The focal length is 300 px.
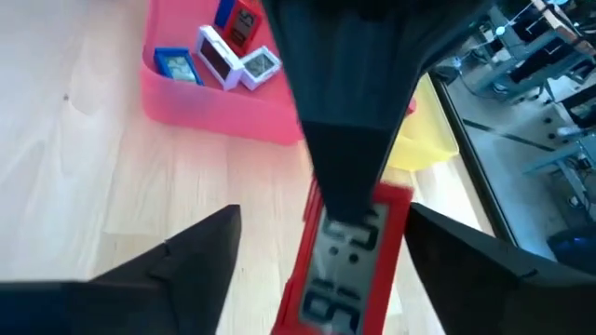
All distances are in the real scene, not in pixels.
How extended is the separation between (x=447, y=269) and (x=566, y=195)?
3.530 metres

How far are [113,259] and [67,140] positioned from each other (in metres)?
0.103

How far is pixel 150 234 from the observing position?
0.234 meters

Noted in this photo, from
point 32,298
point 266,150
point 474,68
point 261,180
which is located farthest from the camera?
point 474,68

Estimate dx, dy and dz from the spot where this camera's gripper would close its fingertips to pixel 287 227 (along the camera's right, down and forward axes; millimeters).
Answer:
(-20, 41, 188)

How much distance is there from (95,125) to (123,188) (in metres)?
0.062

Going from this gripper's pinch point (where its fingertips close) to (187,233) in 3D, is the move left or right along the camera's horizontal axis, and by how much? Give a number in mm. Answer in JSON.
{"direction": "left", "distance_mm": 40}

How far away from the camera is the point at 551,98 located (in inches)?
138.02

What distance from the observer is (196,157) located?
28.4 cm

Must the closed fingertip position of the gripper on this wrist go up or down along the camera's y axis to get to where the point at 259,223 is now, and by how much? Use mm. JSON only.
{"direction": "down", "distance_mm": 35}

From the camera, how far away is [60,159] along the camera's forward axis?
8.97 inches

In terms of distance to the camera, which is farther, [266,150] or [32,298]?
[266,150]

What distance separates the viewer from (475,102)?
293.0cm

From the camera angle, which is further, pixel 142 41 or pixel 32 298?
pixel 142 41

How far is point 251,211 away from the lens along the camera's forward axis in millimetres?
287

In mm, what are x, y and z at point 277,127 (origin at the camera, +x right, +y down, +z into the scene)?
(-20, -41, 310)

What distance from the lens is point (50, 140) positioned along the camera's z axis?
0.757ft

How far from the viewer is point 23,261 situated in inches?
7.52

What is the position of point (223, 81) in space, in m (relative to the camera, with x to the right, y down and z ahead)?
(-0.081, -0.095, 0.336)

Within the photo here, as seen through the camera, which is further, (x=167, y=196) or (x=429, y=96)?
(x=429, y=96)

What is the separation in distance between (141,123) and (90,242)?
0.111m

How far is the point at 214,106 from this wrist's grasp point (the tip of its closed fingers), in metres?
0.192

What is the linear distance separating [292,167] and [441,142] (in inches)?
9.06

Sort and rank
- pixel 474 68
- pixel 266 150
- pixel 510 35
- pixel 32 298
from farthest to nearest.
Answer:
pixel 474 68
pixel 510 35
pixel 266 150
pixel 32 298

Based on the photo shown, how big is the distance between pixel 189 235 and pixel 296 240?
0.226 m

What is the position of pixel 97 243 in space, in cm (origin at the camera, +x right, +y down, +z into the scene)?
(-14.3, 5.5, 21.4)

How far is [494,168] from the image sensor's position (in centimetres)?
245.8
